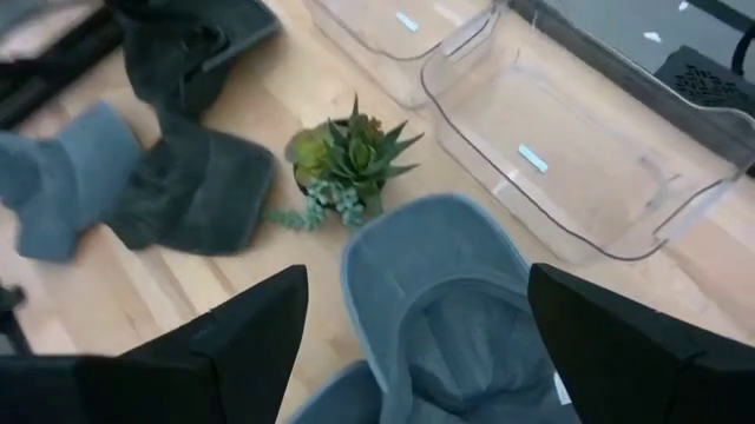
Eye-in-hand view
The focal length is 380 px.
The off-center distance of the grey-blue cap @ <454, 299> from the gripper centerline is 6 centimeters right.
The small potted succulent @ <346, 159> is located 26 centimeters from the end effector's fingertips.
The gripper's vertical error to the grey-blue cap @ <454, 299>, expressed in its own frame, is 16 centimeters down.
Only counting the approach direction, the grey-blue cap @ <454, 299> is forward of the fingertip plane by 23 centimeters.
